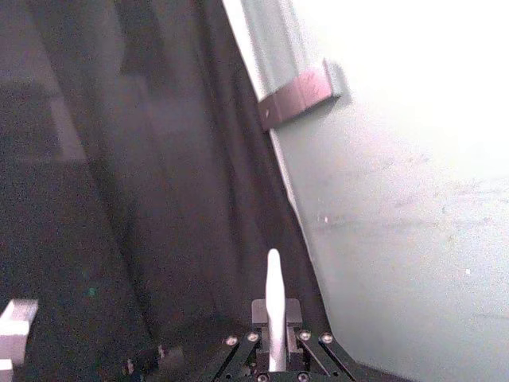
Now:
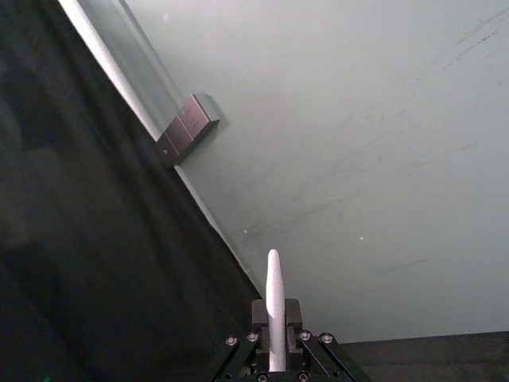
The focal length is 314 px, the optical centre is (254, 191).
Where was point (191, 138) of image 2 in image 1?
[302, 107]
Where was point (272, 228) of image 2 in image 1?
[359, 226]
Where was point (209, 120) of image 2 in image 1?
[332, 94]
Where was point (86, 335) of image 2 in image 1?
[147, 271]
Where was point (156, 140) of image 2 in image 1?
[260, 99]
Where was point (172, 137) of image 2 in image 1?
[281, 101]
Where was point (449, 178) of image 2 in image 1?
out of view
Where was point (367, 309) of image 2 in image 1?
[440, 345]
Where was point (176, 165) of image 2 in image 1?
[271, 130]
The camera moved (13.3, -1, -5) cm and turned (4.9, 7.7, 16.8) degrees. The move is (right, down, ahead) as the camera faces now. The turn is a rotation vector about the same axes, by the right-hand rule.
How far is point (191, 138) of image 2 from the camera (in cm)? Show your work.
In image 1: (302, 107)
Lens distortion: small
Without the rotation = (302, 107) rotated by (-4.9, -7.7, -16.8) degrees = (238, 131)
Parallax in x = 238 - 191 = 47 px
Pixels from centre = 238 - 254 = -16 px
Depth = (focal length * move right - pixels from centre * move ahead) / parallax = (314 * 13.3 - (-16) * (-5)) / 47 = (4176.2 - 80) / 47 = 4096.2 / 47 = 87.2 cm
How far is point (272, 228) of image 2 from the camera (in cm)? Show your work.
In image 1: (359, 226)
Lens distortion: small
Without the rotation = (359, 226) rotated by (-4.9, -7.7, -16.8) degrees = (324, 226)
Parallax in x = 324 - 272 = 52 px
Pixels from centre = 324 - 254 = 70 px
Depth = (focal length * move right - pixels from centre * move ahead) / parallax = (314 * 13.3 - 70 * (-5)) / 52 = (4176.2 - (-350)) / 52 = 4526.2 / 52 = 87.0 cm
